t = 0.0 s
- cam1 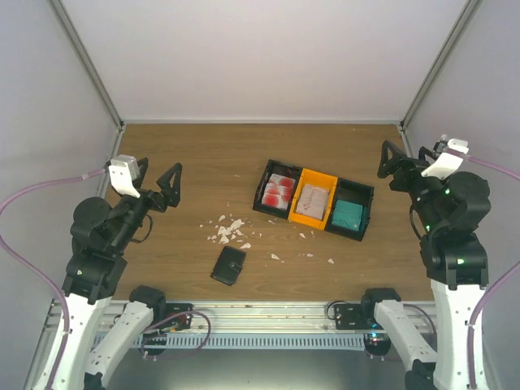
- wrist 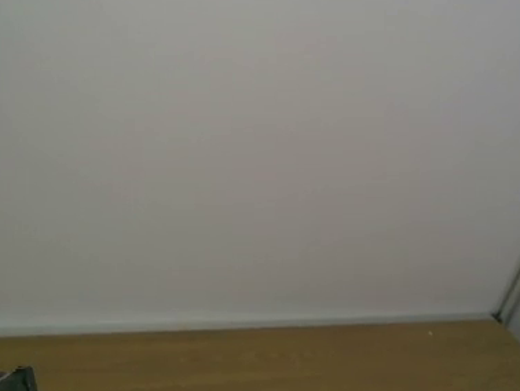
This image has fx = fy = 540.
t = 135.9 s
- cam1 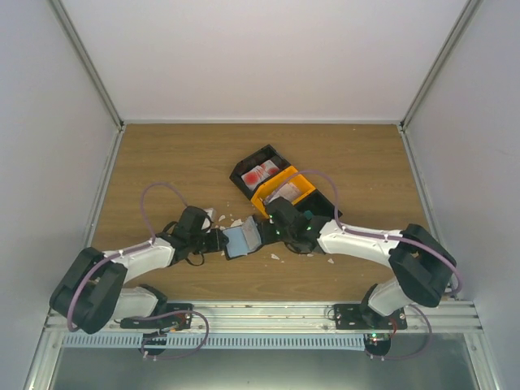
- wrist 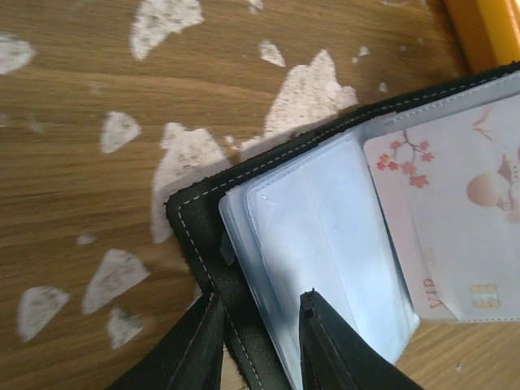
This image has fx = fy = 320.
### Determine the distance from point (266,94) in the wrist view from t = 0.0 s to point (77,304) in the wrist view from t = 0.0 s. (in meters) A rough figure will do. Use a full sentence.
In the real scene, point (266,94) in the wrist view from t = 0.0 s and point (77,304) in the wrist view from t = 0.0 s are separated by 0.36 m, point to point.

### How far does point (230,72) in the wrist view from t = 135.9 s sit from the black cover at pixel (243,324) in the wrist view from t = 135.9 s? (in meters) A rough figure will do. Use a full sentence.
A string stretched from the black cover at pixel (243,324) in the wrist view from t = 135.9 s to point (230,72) in the wrist view from t = 135.9 s would measure 0.08 m.

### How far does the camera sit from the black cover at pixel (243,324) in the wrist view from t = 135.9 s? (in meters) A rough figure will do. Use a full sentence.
The distance between the camera and the black cover at pixel (243,324) in the wrist view from t = 135.9 s comes out to 0.10 m.

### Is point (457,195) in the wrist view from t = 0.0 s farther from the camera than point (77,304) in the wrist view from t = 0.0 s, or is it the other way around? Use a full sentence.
Out of point (457,195) in the wrist view from t = 0.0 s and point (77,304) in the wrist view from t = 0.0 s, the one further from the camera is point (457,195) in the wrist view from t = 0.0 s.

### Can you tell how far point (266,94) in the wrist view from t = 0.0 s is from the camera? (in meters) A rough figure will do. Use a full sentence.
From the lens, point (266,94) in the wrist view from t = 0.0 s is about 0.64 m away.

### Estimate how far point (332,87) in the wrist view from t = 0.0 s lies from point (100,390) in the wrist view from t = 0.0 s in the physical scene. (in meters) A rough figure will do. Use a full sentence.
A string stretched from point (100,390) in the wrist view from t = 0.0 s to point (332,87) in the wrist view from t = 0.0 s would measure 0.44 m.

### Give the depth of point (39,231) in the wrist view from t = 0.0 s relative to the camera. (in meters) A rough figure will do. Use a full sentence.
The camera depth at point (39,231) in the wrist view from t = 0.0 s is 0.63 m.

